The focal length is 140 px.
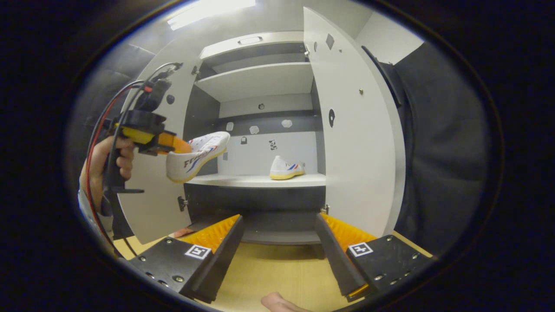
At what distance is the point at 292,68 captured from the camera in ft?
1.37

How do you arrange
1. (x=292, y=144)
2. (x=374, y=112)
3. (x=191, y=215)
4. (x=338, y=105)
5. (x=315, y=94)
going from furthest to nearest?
(x=292, y=144), (x=315, y=94), (x=191, y=215), (x=338, y=105), (x=374, y=112)

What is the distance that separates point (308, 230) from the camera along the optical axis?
0.36 metres

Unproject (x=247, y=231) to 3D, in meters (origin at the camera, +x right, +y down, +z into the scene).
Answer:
(-0.096, 0.257, 0.373)

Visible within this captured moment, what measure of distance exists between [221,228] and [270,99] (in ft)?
2.24

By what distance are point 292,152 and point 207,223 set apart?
1.609 feet

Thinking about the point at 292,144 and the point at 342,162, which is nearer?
the point at 342,162

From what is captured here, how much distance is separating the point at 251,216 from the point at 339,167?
0.41 meters

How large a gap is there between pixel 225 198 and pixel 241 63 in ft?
2.52

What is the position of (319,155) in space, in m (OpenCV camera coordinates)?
(0.168, -0.019, 0.543)

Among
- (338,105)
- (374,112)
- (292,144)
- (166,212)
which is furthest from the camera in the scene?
(292,144)

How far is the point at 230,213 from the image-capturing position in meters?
0.52

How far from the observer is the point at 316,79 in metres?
0.33

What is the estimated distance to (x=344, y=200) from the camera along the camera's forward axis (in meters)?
0.20

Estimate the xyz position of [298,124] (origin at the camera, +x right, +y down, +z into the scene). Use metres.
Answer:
(0.092, -0.187, 0.622)

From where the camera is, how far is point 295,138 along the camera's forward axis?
2.040 ft

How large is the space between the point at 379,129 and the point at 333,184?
18.8 cm

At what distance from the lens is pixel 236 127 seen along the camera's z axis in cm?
65.6

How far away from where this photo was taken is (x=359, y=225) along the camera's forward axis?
141 mm

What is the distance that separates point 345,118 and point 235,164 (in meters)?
0.57

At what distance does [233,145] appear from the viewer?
656 millimetres

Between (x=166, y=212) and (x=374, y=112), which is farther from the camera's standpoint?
(x=166, y=212)

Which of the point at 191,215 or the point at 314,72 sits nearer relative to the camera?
the point at 314,72
